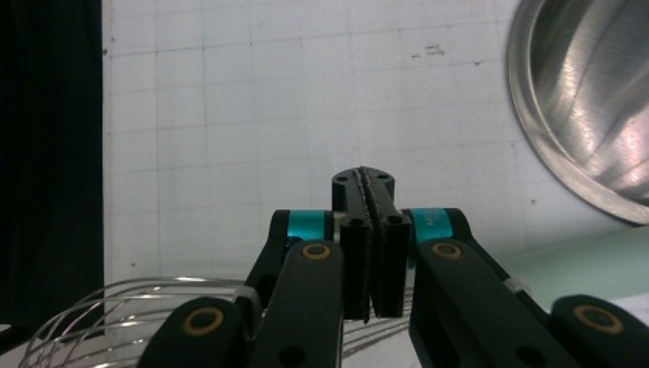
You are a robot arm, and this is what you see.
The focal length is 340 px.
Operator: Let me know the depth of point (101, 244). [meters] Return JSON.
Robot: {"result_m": 0.158}
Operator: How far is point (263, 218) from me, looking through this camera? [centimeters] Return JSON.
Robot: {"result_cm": 15.3}
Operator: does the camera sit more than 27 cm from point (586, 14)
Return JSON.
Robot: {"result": false}
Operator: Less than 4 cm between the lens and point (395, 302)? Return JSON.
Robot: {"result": false}
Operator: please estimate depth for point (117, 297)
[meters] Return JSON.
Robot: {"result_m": 0.152}
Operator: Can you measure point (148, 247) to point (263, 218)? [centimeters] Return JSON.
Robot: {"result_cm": 5.5}
